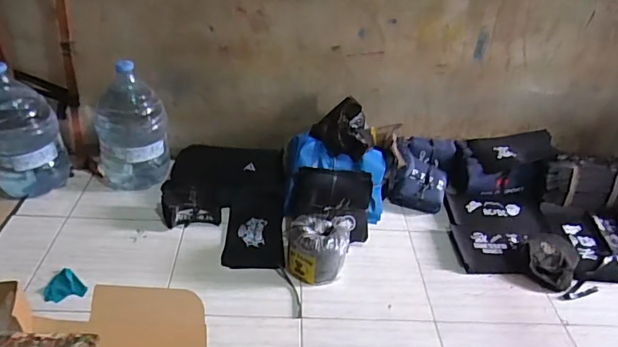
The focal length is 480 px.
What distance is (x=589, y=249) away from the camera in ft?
5.392

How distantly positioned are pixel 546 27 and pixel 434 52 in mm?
378

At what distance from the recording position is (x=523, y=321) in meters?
1.409

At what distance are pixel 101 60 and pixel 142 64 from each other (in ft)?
0.430

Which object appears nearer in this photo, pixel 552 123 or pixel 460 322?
pixel 460 322

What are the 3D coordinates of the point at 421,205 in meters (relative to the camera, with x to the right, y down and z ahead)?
(0.410, 0.116, 1.736)

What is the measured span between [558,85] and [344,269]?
106.1cm

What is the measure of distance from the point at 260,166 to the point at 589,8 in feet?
4.107

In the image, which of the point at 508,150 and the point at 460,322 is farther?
the point at 508,150

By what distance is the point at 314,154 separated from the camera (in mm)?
1711

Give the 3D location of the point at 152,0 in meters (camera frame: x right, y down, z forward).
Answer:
(-0.501, -0.555, 1.546)

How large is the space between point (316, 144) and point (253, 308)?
622mm

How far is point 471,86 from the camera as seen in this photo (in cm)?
176.7

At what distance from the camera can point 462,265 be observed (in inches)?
61.09

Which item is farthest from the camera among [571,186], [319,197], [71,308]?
[571,186]

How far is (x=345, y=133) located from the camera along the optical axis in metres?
1.660

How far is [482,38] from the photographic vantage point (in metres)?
1.656

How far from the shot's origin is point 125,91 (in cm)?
160.1

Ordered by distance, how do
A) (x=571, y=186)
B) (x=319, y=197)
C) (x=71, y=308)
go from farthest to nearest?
(x=571, y=186) > (x=319, y=197) > (x=71, y=308)

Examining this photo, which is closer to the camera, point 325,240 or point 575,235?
point 325,240

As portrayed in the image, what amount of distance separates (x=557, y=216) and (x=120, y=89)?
62.76 inches

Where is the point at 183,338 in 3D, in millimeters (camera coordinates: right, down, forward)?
(-270, 356, 1031)

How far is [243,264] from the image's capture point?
1.514m
